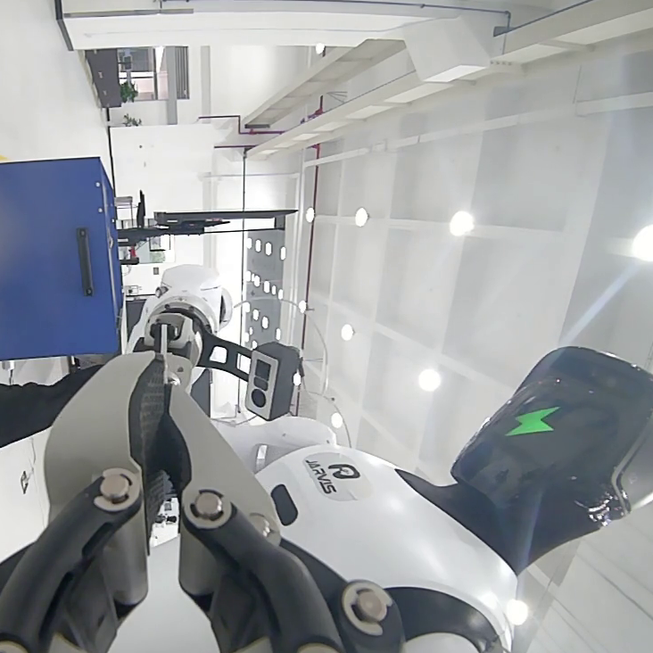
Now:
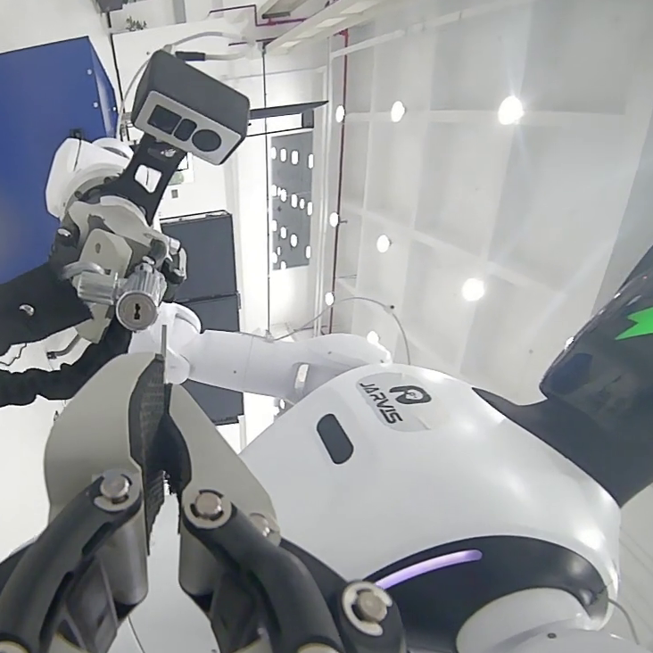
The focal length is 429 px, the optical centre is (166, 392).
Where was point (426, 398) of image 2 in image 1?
[356, 475]
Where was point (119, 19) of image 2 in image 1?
[118, 115]
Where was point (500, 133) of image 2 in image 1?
[453, 242]
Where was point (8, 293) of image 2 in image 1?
moved
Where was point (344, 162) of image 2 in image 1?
[314, 256]
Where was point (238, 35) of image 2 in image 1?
[223, 139]
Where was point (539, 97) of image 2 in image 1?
[488, 213]
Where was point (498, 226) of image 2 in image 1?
[450, 323]
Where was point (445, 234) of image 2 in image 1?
[403, 326]
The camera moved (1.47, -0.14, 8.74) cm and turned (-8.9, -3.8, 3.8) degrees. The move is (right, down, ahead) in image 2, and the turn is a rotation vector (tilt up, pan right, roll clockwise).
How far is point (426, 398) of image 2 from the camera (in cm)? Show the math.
Same point in image 1: (356, 475)
Lens distortion: small
Corrected for the turn = (356, 475) rotated by (8.9, 3.8, -3.8) degrees = (391, 395)
Parallax in x = 391 - 426 = -35 px
Pixels from centre = 391 - 166 = 225 px
Depth = (focal length * move right - pixels from centre * move ahead) / parallax = (429 * 1.47 - 225 * 8.74) / (-35) = (630.63 - 1966.5) / (-35) = -1335.87 / (-35) = 38.2 cm
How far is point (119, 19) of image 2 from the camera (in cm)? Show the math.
Same point in image 1: (118, 115)
Lens distortion: too large to triangulate
Estimated depth ≈ 550.9 cm
